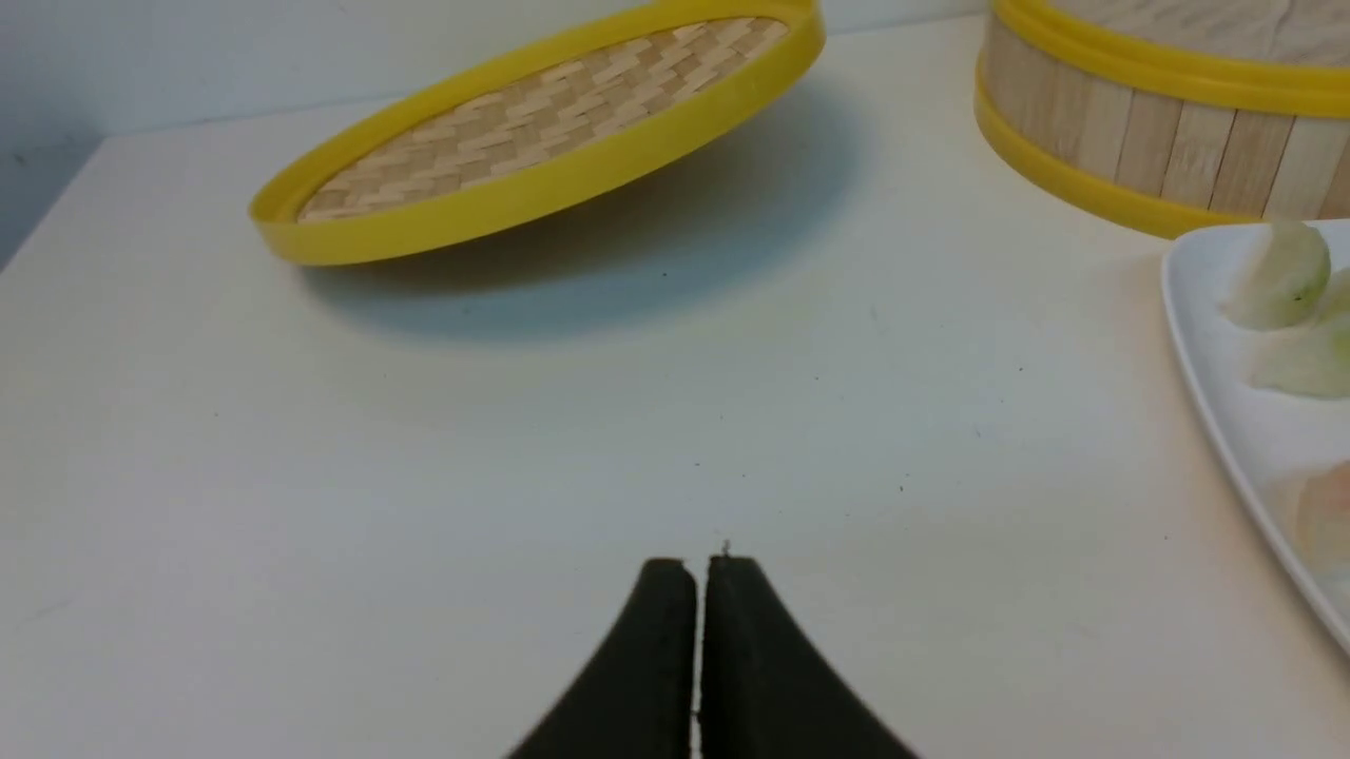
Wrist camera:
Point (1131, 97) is 2.1in above the work surface.
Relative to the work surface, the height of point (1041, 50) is 2.3in.
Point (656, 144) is 2.8in above the work surface.
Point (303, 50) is 1.2in above the work surface.
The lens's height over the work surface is 8.8in.
